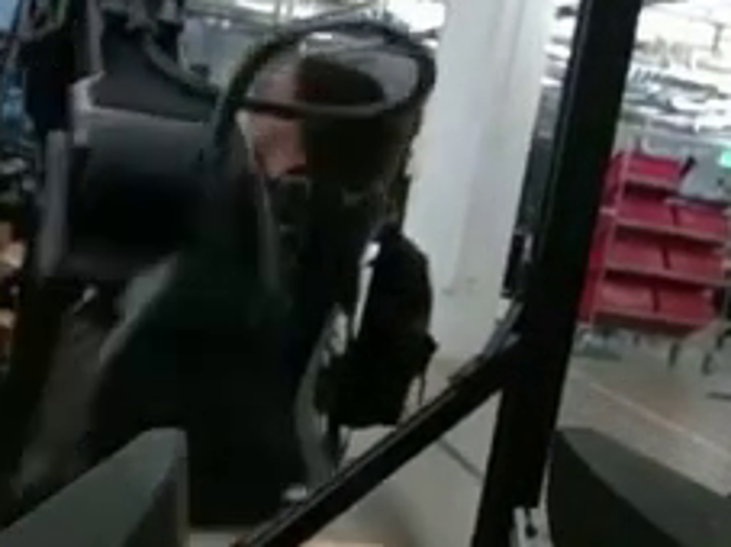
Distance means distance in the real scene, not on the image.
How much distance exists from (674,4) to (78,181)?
233.59 inches

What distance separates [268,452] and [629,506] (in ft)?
0.722

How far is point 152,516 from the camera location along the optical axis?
0.083 metres

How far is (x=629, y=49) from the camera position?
2.489ft

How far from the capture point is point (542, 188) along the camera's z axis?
780 millimetres

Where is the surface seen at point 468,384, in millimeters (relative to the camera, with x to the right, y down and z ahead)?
(74, 82, 772)

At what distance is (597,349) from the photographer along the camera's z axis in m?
6.153

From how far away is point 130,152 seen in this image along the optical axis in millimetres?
366

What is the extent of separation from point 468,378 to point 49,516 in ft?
2.304

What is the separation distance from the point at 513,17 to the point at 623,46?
4.304 m

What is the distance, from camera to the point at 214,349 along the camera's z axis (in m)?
0.297

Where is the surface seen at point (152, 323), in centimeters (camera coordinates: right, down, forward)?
(-6.0, 1.4, 29.2)

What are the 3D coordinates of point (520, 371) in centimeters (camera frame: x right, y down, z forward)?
(11.2, 7.3, 78.0)

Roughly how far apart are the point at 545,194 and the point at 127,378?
0.534m

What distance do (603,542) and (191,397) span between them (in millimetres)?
212

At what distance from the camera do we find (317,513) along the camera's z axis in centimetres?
75.0

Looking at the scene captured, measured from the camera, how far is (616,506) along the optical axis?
9.0 centimetres

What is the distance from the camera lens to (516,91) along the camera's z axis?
4950 mm
